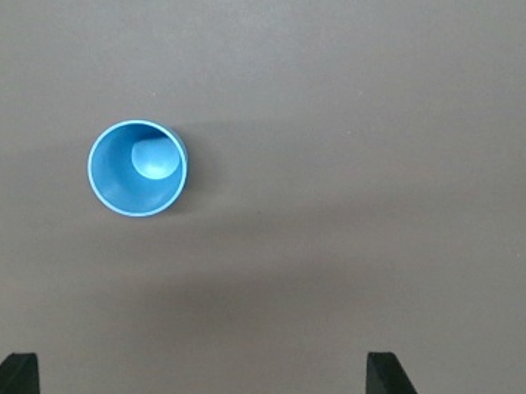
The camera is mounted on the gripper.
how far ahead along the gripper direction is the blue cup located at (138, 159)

Something like 15.4in.

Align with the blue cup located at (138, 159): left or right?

Left, I think.

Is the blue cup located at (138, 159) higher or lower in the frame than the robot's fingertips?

In the frame, the blue cup located at (138, 159) appears higher than the robot's fingertips.

